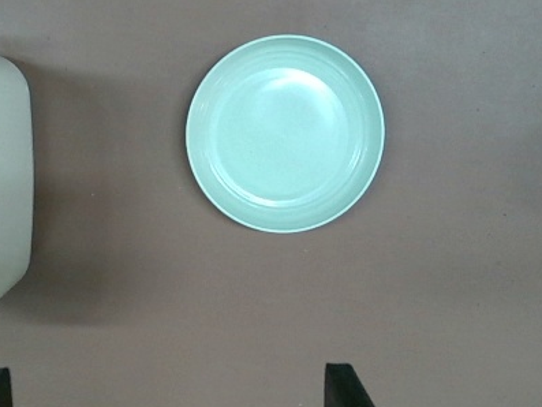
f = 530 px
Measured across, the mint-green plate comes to 20.0 cm.
